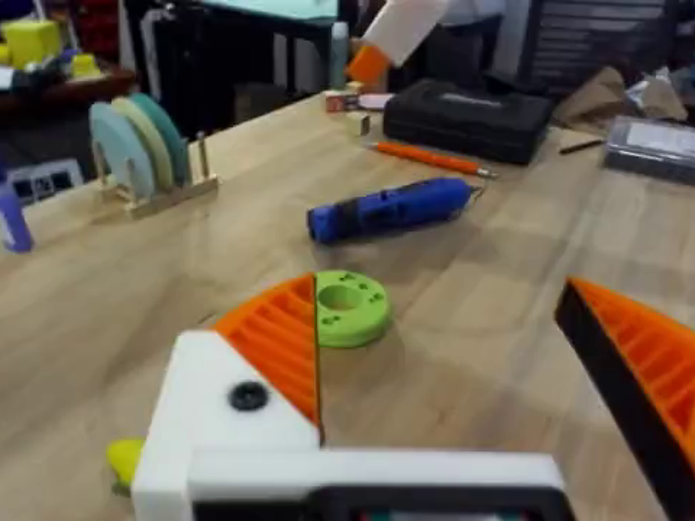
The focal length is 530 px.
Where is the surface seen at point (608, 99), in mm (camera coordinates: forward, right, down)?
(1263, 603, -373)

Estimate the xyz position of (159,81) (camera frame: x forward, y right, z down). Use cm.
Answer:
(262.9, -95.1, -90.6)

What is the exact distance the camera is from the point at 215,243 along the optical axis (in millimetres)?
560

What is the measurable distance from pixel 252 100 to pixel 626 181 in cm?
192.6

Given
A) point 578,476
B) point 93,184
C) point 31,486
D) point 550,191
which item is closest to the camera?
point 31,486

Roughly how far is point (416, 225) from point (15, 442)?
0.44 meters

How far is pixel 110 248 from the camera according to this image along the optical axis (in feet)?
1.77

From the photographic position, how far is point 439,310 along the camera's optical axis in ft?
1.60

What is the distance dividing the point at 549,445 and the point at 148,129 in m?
0.49

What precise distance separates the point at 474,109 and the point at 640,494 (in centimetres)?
60.0

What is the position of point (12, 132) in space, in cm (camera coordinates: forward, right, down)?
(135.0, -88.9, -34.0)

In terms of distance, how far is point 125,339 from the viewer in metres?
0.42

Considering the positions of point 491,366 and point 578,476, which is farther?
point 491,366

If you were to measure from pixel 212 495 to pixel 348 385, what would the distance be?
0.991ft

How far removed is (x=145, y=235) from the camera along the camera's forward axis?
1.859 feet

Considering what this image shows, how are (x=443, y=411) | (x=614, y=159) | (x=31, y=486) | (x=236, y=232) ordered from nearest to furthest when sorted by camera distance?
(x=31, y=486) → (x=443, y=411) → (x=236, y=232) → (x=614, y=159)

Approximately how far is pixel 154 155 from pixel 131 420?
0.33 m

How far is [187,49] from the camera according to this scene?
2.43m

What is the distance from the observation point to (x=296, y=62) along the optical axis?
2.89 metres

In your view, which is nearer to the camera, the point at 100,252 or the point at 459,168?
the point at 100,252

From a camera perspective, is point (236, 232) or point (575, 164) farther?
point (575, 164)

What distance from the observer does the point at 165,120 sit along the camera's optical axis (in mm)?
598

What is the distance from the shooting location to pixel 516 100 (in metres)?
0.86
